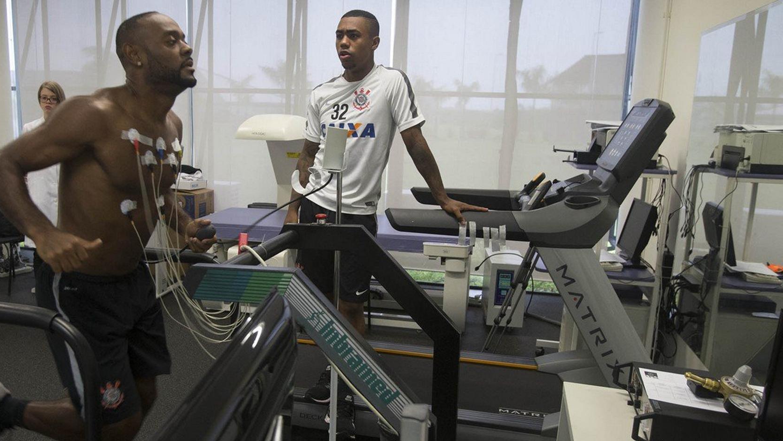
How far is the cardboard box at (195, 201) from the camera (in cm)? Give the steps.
Edges: (177, 197), (214, 197)
Physical size ≈ 32.5 cm
Size in the image = 214 - 177 = 37 px
Focal length ≈ 650 px
Distance from the camera = focal length * physical size / size in the image = 650 * 32.5 / 37 = 570.9 cm
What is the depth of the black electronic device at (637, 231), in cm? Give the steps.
Edges: (649, 203), (626, 261)
Physical size ≈ 37.3 cm
Size in the image = sqrt((649 - 626)^2 + (261 - 203)^2) = 62 px
Distance from the camera = focal length * physical size / size in the image = 650 * 37.3 / 62 = 391.0 cm
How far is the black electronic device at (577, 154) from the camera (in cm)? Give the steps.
Edges: (553, 152), (601, 145)
Physical size ≈ 32.5 cm
Size in the image = sqrt((601 - 553)^2 + (152 - 145)^2) = 49 px
Distance from the camera = focal length * physical size / size in the image = 650 * 32.5 / 49 = 431.1 cm
